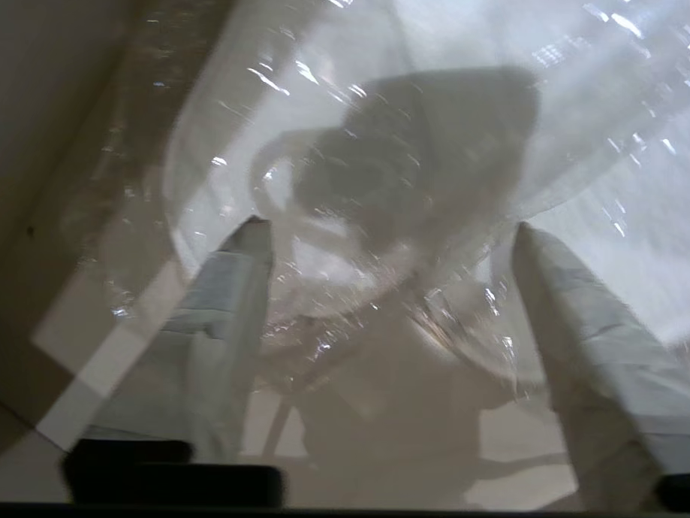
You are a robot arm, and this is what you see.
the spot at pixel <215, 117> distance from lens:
0.217 m
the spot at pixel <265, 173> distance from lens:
0.223 m
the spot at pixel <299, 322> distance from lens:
0.254 m
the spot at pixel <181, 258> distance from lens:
0.254 m
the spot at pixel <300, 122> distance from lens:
0.210 m
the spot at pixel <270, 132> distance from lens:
0.215 m
